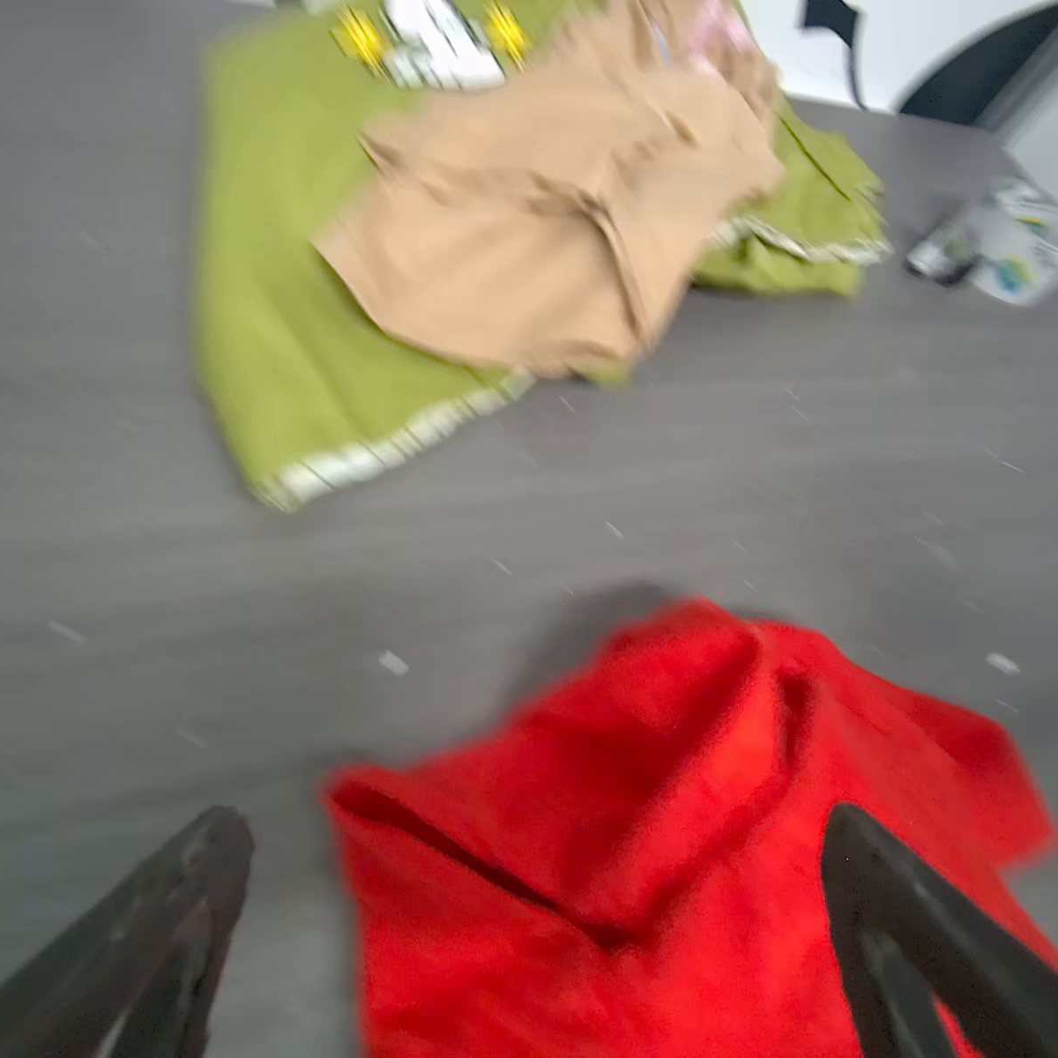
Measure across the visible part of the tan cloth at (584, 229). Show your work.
Real size ≈ 16.1 cm
Edges: (505, 85), (649, 347)
Apparent size = √((649 − 505)² + (347 − 85)²) = 299 px
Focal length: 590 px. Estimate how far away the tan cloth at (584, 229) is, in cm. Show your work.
Depth = focal length × real size / apparent size = 590 × 16.1 / 299 = 31.8 cm
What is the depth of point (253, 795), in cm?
20.5
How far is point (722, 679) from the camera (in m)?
0.206
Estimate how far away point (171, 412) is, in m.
0.262
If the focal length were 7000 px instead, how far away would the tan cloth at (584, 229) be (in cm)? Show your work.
Depth = focal length × real size / apparent size = 7000 × 16.1 / 299 = 376.9 cm
